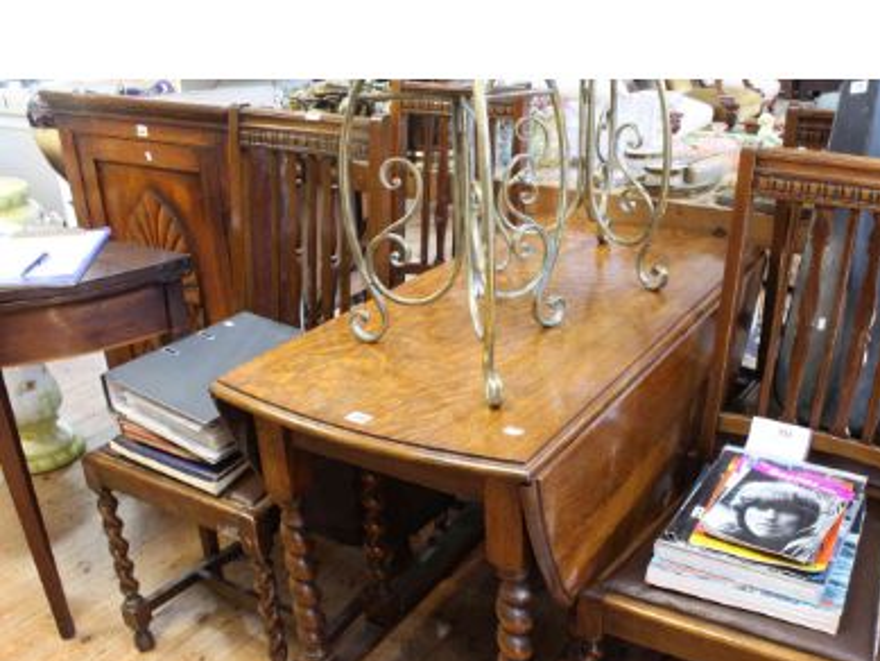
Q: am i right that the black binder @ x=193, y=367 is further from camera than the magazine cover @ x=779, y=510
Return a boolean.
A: true
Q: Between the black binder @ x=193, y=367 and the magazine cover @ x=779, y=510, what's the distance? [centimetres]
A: 105.5 centimetres
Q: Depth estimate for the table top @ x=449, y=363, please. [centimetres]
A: 196.8 centimetres
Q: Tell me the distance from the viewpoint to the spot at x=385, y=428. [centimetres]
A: 179.6 centimetres
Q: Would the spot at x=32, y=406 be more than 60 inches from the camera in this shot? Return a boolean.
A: true
